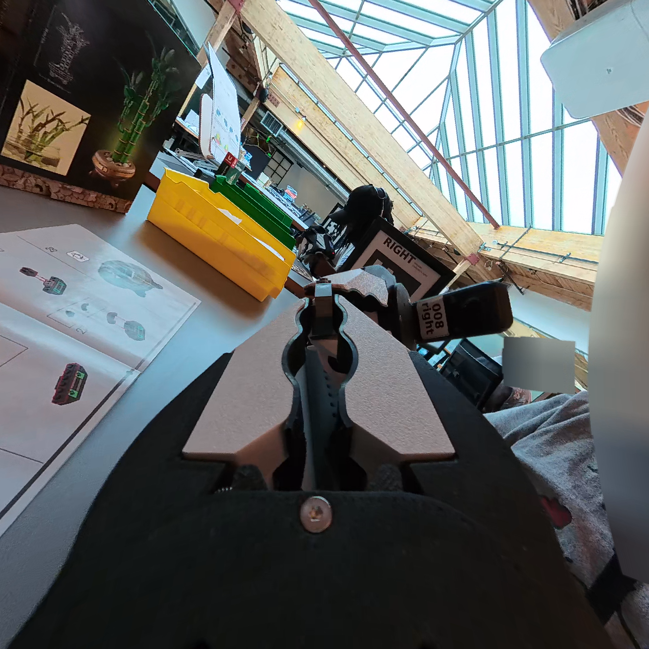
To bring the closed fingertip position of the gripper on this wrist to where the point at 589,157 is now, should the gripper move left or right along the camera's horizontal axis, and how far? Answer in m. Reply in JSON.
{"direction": "right", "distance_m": 4.223}

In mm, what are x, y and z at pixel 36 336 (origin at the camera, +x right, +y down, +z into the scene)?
(-207, 9, 196)

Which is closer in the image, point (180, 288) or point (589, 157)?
point (180, 288)

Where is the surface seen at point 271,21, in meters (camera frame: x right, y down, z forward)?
(-0.894, -5.159, 4.630)

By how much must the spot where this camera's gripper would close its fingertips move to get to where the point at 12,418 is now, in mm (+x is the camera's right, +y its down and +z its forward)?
(-179, 68, 4)

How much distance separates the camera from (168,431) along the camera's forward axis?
0.069 metres

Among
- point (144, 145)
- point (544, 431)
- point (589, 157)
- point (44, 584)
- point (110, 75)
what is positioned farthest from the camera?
point (589, 157)

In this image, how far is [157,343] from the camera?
284 mm

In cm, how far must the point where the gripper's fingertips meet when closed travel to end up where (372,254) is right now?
61.9

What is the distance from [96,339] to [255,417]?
9.64 inches

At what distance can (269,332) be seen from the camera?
0.348 feet

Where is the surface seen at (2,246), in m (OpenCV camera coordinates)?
(-0.291, -0.070, 0.246)

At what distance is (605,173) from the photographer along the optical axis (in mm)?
4288

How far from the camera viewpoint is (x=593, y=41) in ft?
4.890

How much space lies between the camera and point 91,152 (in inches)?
14.23

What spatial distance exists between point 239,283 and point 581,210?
6.811 meters

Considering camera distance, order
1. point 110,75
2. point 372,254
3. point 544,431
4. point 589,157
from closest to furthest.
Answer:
point 544,431 < point 110,75 < point 372,254 < point 589,157

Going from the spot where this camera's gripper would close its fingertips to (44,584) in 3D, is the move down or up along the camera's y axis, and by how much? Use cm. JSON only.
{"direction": "down", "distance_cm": 13.2}

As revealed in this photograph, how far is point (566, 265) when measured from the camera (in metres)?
4.828

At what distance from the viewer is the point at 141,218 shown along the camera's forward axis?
1.659 ft

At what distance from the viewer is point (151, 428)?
70 millimetres

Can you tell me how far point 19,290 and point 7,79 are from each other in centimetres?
22.3

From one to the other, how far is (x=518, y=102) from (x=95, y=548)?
712.2 cm

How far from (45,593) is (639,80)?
2.715 metres

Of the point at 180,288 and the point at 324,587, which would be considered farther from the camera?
the point at 180,288

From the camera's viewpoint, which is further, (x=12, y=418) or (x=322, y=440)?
(x=322, y=440)

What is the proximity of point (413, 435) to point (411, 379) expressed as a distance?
20 millimetres
